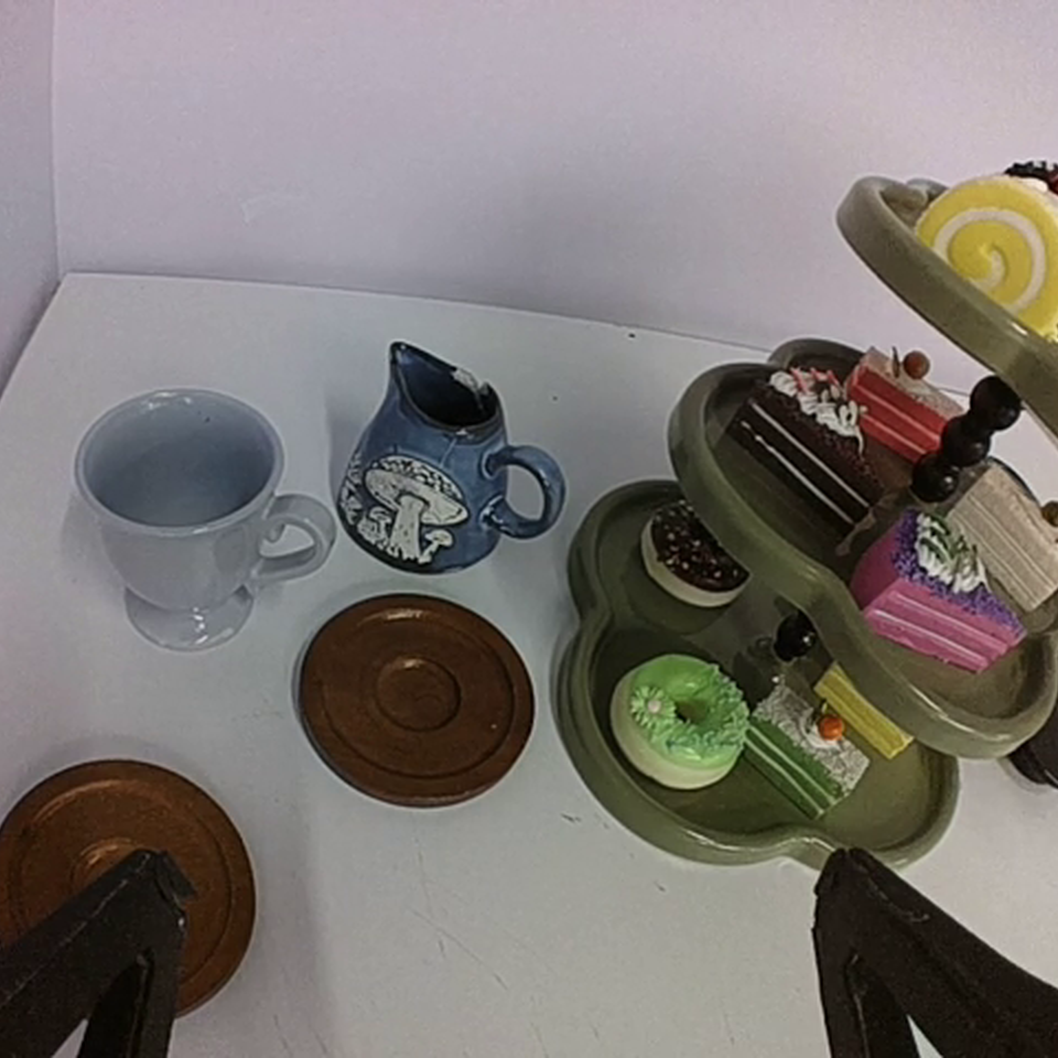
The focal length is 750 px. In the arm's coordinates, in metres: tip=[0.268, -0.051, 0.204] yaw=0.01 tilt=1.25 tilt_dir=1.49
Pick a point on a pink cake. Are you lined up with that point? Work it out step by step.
Pink cake: at (924, 596)
Going straight down, the gripper lands at: (357, 1037)
Offset right in the image ≈ 0.171 m
Offset up in the image ≈ 0.124 m
Image right, in the arm's axes = (cos(yaw), sin(yaw)) = (cos(0.01), sin(0.01)) = (1.000, 0.010)
Image up, in the arm's axes = (-sin(yaw), cos(yaw)) = (-0.010, 1.000)
Move = offset right * image right + offset up * image up = 0.171 * (1.000, 0.010) + 0.124 * (-0.010, 1.000) = (0.170, 0.126) m
Target = tip + move = (0.268, -0.051) + (0.170, 0.126) = (0.438, 0.075) m
Distance to move = sqrt(0.170^2 + 0.126^2) = 0.212 m
Lined up (within 0.02 m)? 0.212 >= 0.02, so no
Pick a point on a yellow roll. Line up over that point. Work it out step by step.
Yellow roll: at (997, 230)
Going straight down, the gripper lands at: (357, 1037)
Offset right in the image ≈ 0.152 m
Offset up in the image ≈ 0.181 m
Image right, in the arm's axes = (cos(yaw), sin(yaw)) = (cos(0.01), sin(0.01)) = (1.000, 0.010)
Image up, in the arm's axes = (-sin(yaw), cos(yaw)) = (-0.010, 1.000)
Move = offset right * image right + offset up * image up = 0.152 * (1.000, 0.010) + 0.181 * (-0.010, 1.000) = (0.150, 0.183) m
Target = tip + move = (0.268, -0.051) + (0.150, 0.183) = (0.418, 0.132) m
Distance to move = sqrt(0.150^2 + 0.183^2) = 0.237 m
Lined up before the move (within 0.02 m)? 0.237 >= 0.02, so no
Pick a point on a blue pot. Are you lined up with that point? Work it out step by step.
Blue pot: at (424, 505)
Going straight down, the gripper lands at: (357, 1037)
Offset right in the image ≈ 0.003 m
Offset up in the image ≈ 0.241 m
Image right, in the arm's axes = (cos(yaw), sin(yaw)) = (cos(0.01), sin(0.01)) = (1.000, 0.010)
Image up, in the arm's axes = (-sin(yaw), cos(yaw)) = (-0.010, 1.000)
Move = offset right * image right + offset up * image up = 0.003 * (1.000, 0.010) + 0.241 * (-0.010, 1.000) = (0.001, 0.241) m
Target = tip + move = (0.268, -0.051) + (0.001, 0.241) = (0.269, 0.190) m
Distance to move = sqrt(0.001^2 + 0.241^2) = 0.241 m
Lined up (within 0.02 m)? 0.241 >= 0.02, so no
